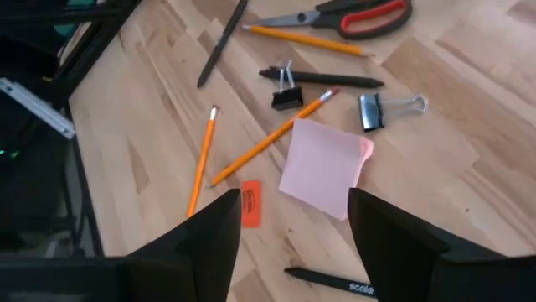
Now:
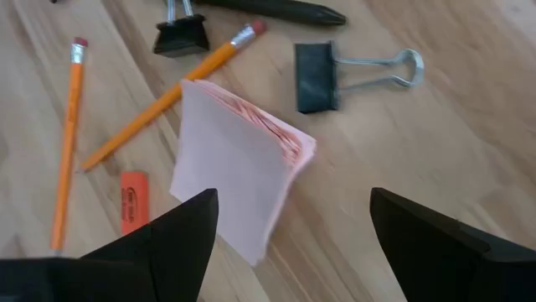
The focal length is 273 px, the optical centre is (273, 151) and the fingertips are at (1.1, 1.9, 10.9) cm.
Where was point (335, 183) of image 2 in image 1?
[386, 168]
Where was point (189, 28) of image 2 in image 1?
[293, 93]
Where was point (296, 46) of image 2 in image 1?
[358, 97]
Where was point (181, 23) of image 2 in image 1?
[286, 92]
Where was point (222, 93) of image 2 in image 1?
[315, 125]
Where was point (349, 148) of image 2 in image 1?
[391, 146]
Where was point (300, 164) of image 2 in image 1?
[367, 155]
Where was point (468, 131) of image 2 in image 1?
[457, 131]
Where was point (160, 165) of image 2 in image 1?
[269, 175]
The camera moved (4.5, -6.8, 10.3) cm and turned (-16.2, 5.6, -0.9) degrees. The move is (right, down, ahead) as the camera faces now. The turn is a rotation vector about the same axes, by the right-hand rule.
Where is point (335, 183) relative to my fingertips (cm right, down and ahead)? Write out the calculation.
In image 1: (386, 168)
Lens distortion: small
Corrected for the turn = (386, 168) rotated by (16.2, -5.6, 0.9) degrees = (358, 92)
Shift in y = 92 − 183 = -91 px
Pixels from centre = 92 − 151 = -59 px
Depth = (focal length × move down − pixels from centre × move ahead) ÷ shift = (273 × (-6.8) − (-59) × 10.3) ÷ (-91) = (-1856.4 − (-607.7)) ÷ (-91) = -1248.7 ÷ (-91) = 13.7 cm
Right of the camera = (x − centre x) × depth ÷ focal length = (335 − 273) × 13.7 ÷ 273 = 3.1 cm
Down from the camera = (y − centre y) × depth ÷ focal length = (183 − 151) × 13.7 ÷ 273 = 1.6 cm
Offset = (right, down, depth) − fingertips = (3.1, 1.6, 13.7) − (1.1, 1.9, 10.9) = (2.0, -0.3, 2.8) cm
If I closed now, would that point be between the fingertips? no
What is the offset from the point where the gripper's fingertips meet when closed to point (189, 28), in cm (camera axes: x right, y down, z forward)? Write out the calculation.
In image 1: (293, 93)
Lens distortion: small
Corrected for the turn = (293, 93) rotated by (16.2, -5.6, 0.9) degrees = (268, 5)
Shift in x = 268 − 189 = 79 px
Pixels from centre = 268 − 273 = -5 px
Depth = (focal length × move right − pixels from centre × move ahead) ÷ shift = (273 × 4.5 − (-5) × 10.3) ÷ 79 = (1228.5 − (-51.5)) ÷ 79 = 1280 ÷ 79 = 16.2 cm
Right of the camera = (x − centre x) × depth ÷ focal length = (189 − 273) × 16.2 ÷ 273 = -5.0 cm
Down from the camera = (y − centre y) × depth ÷ focal length = (28 − 151) × 16.2 ÷ 273 = -7.3 cm
Offset = (right, down, depth) − fingertips = (-5.0, -7.3, 16.2) − (1.1, 1.9, 10.9) = (-6.1, -9.2, 5.3) cm
If I closed now, would that point be between the fingertips? no
